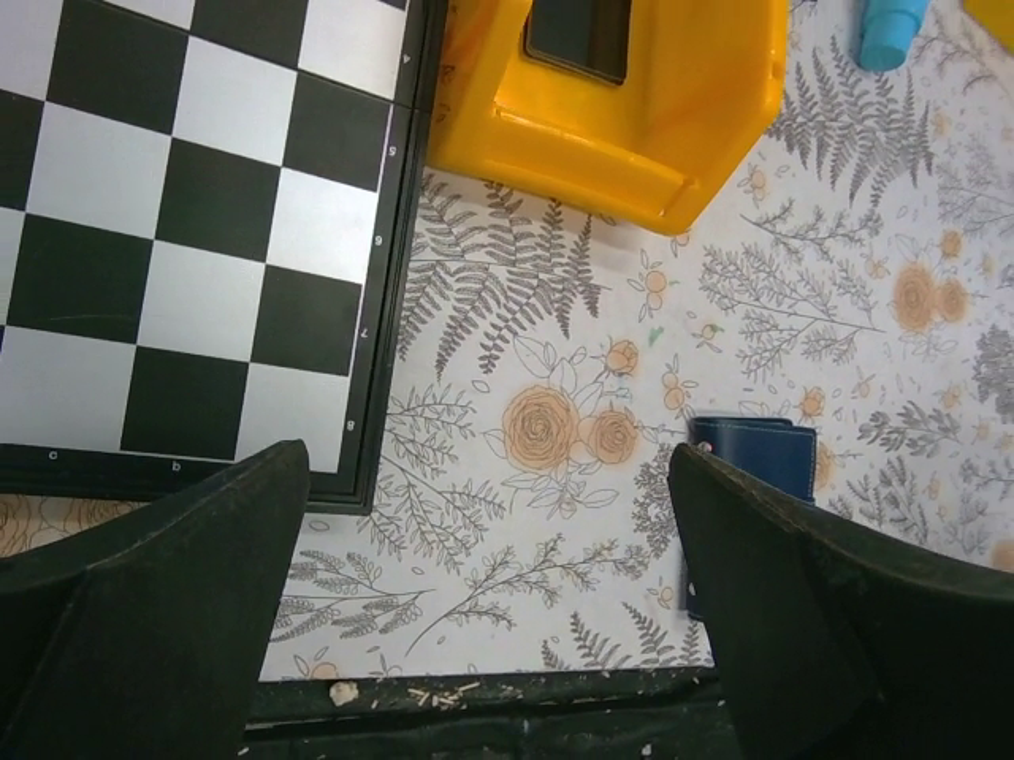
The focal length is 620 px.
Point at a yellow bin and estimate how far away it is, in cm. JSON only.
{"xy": [694, 70], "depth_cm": 27.6}
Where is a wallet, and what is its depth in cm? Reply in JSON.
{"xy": [772, 450], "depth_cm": 32.9}
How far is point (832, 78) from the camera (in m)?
0.370
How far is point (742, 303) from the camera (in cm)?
34.1
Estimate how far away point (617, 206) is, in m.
0.267
